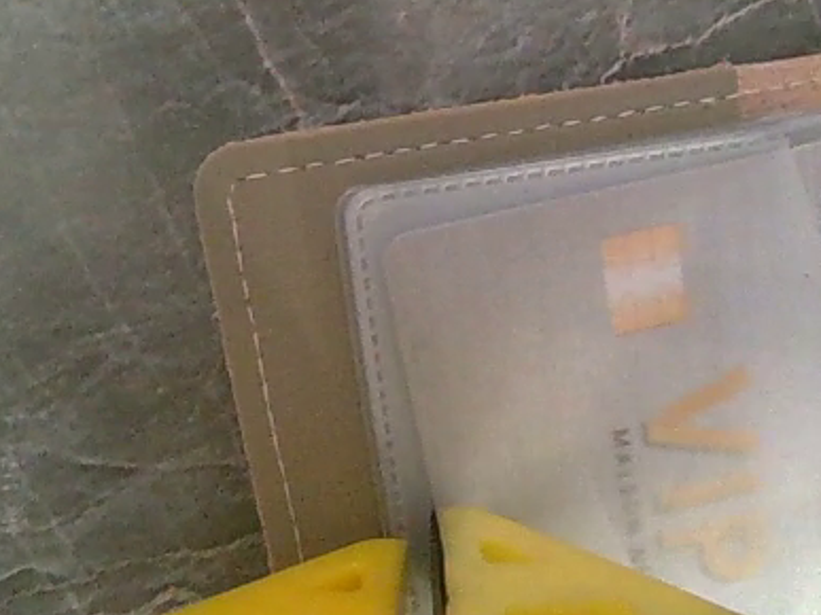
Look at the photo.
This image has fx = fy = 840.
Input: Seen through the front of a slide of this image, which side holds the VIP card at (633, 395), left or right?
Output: Right.
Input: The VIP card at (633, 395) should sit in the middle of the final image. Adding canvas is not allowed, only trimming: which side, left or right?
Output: Left.
